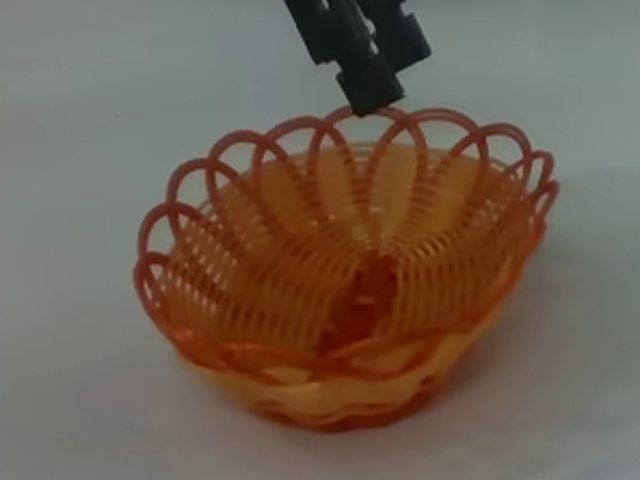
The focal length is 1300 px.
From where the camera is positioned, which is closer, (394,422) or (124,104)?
(394,422)

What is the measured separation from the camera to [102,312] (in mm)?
453

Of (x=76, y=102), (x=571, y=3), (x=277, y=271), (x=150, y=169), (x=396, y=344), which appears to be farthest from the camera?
(x=571, y=3)

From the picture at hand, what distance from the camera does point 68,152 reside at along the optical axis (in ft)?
1.932

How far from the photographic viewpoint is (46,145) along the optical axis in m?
0.598

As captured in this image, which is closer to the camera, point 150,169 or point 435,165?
point 435,165

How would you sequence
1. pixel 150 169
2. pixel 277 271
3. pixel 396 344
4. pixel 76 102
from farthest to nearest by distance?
pixel 76 102 → pixel 150 169 → pixel 277 271 → pixel 396 344

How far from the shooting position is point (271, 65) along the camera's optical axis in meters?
0.698

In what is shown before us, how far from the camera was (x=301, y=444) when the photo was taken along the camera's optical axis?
377mm

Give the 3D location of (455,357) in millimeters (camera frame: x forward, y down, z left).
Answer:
(380, 35, -39)

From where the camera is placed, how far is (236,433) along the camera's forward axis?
1.260 feet

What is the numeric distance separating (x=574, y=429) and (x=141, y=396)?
130mm

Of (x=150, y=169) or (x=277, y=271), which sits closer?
(x=277, y=271)

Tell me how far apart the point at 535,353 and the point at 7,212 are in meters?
0.228

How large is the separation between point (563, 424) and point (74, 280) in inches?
7.43

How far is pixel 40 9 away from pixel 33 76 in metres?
0.134

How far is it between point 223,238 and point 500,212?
0.094 m

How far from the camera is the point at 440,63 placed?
0.697 meters

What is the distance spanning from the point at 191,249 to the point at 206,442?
74 millimetres

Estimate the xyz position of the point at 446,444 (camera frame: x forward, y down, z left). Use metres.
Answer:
(0.374, 0.059, -0.036)

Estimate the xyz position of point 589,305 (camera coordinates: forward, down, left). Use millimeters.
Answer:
(446, 23, -93)

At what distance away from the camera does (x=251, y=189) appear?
0.462 m

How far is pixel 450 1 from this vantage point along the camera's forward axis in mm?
814
